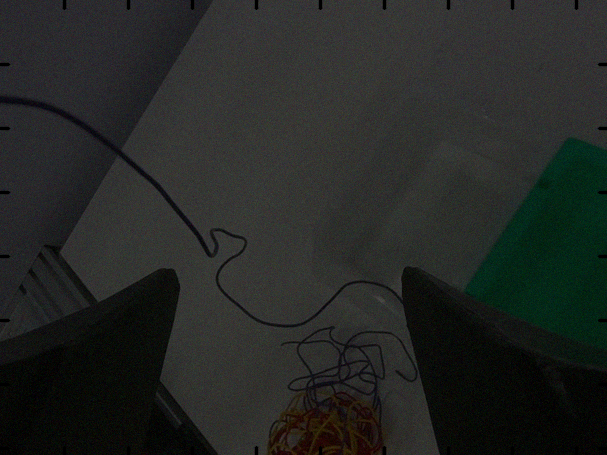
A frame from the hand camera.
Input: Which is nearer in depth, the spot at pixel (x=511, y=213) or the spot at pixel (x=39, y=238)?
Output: the spot at pixel (x=511, y=213)
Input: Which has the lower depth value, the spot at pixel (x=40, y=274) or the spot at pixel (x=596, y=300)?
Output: the spot at pixel (x=596, y=300)
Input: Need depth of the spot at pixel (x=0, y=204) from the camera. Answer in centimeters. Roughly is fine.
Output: 53 cm
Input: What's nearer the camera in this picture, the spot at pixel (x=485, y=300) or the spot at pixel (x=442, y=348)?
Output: the spot at pixel (x=442, y=348)
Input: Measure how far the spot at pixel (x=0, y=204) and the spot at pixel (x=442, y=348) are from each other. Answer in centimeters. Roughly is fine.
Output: 61 cm
